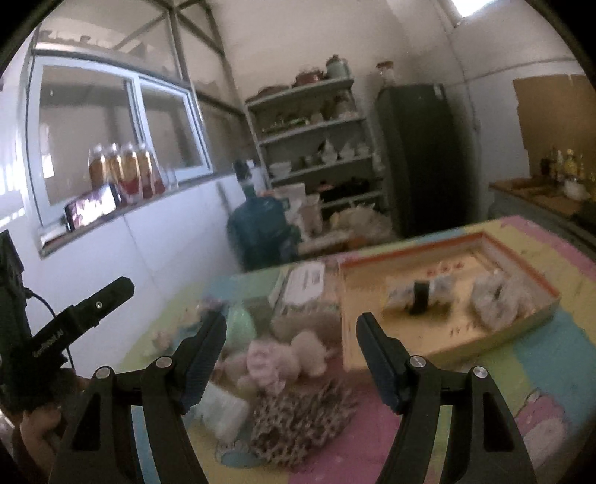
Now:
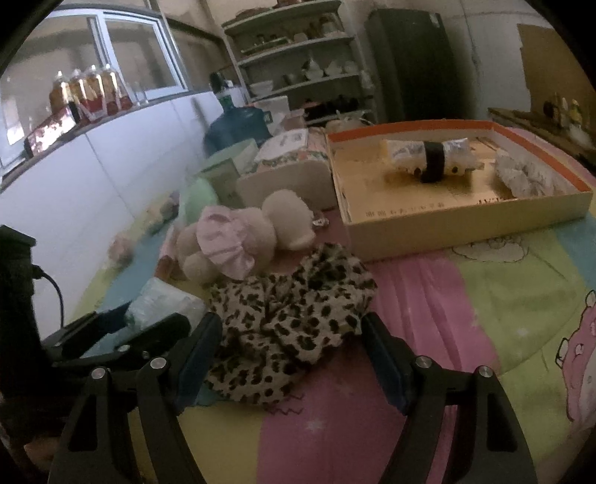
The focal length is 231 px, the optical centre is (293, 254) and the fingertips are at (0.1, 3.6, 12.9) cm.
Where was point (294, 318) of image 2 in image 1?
[311, 423]
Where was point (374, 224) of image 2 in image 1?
[363, 370]
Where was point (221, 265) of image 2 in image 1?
[265, 386]
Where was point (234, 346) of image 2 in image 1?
[274, 434]
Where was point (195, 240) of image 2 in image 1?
[245, 367]
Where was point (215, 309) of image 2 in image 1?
[259, 411]
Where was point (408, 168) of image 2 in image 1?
[399, 307]
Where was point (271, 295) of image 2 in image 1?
[297, 408]
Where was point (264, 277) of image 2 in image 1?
[293, 397]
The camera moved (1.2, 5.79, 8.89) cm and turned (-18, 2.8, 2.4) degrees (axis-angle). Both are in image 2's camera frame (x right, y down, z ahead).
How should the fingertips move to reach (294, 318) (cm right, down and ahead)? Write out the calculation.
Same point in image 1: (311, 423)
Lens distortion: too large to triangulate
Depth by eye ~ 10.6 cm
Right of the camera = (x - centre x) * depth / focal length = (294 - 293) * 10.6 / 231 = 0.0 cm
Down from the camera = (y - centre y) * depth / focal length = (318 - 254) * 10.6 / 231 = 2.9 cm
Offset = (right, down, depth) - fingertips = (0.0, 2.9, 10.6) - (0.1, 3.6, 12.9) = (-0.1, -0.7, -2.3) cm
Would closing now pinch that exact spot? maybe
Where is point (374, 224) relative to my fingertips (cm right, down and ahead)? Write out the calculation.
Same point in image 1: (363, 370)
Lens distortion: too large to triangulate
Depth by eye ~ 12.7 cm
Right of the camera ~ 4.7 cm
Down from the camera ~ -1.8 cm
Offset = (right, down, depth) - fingertips = (4.7, -1.8, 12.7) - (0.1, 3.6, 12.9) = (4.6, -5.4, -0.2) cm
Would closing now pinch that exact spot? no
